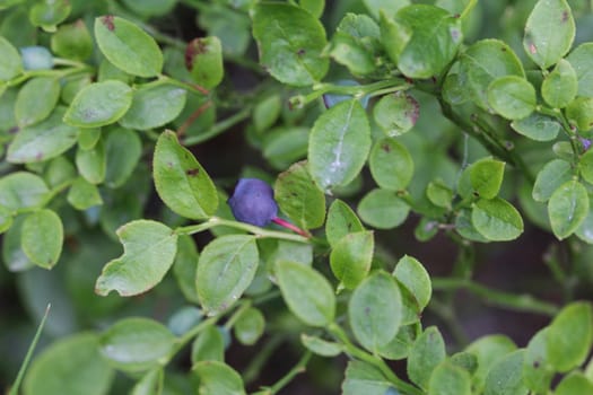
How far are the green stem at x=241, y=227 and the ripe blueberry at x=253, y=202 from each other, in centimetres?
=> approx. 0.5 cm
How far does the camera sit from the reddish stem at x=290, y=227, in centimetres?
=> approx. 19.1 cm
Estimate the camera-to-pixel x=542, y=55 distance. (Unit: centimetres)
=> approx. 17.6 cm
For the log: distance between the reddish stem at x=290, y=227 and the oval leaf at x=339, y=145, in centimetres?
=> approx. 2.0 cm
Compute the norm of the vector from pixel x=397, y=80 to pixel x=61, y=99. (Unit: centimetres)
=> approx. 6.3 cm
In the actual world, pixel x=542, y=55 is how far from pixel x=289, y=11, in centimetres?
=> approx. 3.6 cm
